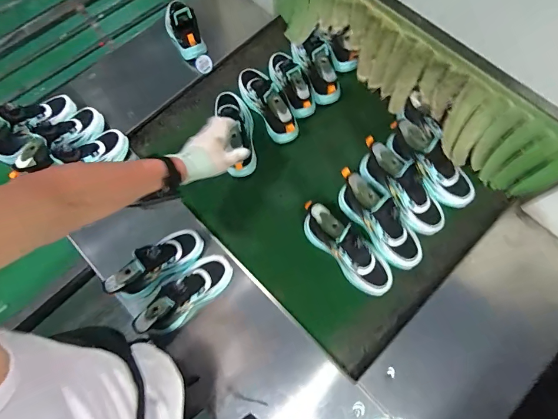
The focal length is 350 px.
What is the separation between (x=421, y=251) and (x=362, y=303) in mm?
172

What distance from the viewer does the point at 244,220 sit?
0.839 m

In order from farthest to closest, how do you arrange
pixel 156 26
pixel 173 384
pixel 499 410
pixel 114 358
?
1. pixel 156 26
2. pixel 499 410
3. pixel 173 384
4. pixel 114 358

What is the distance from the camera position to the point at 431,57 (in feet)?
2.309

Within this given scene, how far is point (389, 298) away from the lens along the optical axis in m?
0.768

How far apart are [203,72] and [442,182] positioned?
0.670m

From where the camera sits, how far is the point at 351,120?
0.865 m

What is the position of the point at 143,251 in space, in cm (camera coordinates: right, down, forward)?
(-25.7, 8.0, 65.6)

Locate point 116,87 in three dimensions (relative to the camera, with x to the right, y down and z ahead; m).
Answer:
(-0.426, -0.321, 0.911)

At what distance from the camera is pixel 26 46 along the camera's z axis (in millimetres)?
1100

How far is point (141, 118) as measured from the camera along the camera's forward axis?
92.3cm

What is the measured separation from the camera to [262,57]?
969mm

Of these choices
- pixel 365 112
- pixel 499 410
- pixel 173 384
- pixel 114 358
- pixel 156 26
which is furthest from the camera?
pixel 156 26

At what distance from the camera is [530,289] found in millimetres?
705

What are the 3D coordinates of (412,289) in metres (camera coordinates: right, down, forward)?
(0.295, 0.177, 0.762)

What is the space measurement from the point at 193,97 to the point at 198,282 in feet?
1.693

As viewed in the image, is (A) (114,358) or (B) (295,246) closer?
(A) (114,358)

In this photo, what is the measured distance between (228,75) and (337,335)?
0.726 m

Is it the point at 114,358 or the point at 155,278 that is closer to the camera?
the point at 114,358

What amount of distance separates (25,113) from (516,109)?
1.033 meters

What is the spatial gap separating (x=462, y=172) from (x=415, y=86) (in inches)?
8.71

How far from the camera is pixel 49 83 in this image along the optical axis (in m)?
1.090

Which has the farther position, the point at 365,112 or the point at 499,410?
the point at 365,112
